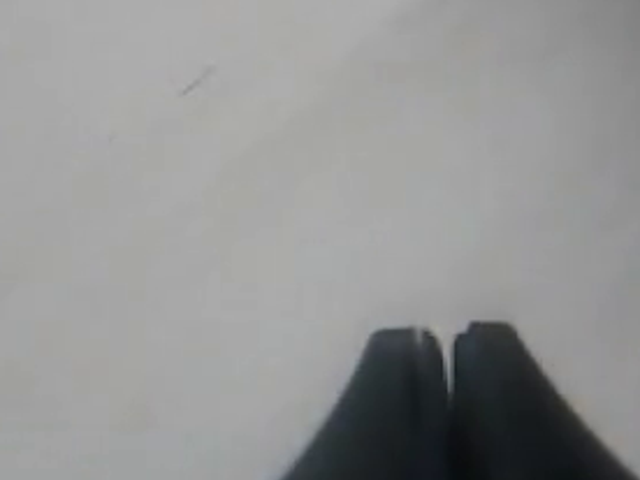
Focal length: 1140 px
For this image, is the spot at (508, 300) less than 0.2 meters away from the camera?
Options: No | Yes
No
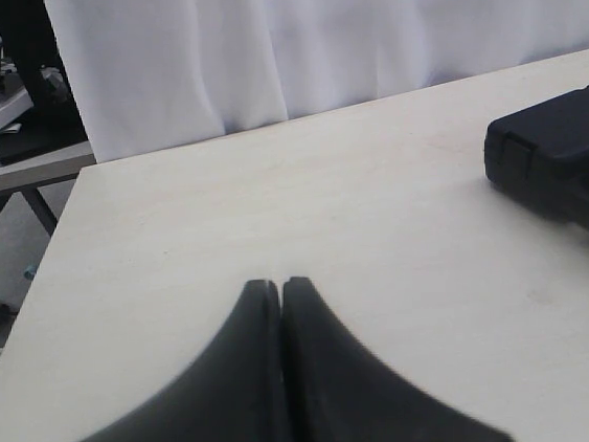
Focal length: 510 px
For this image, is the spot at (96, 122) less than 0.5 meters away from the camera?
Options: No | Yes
No
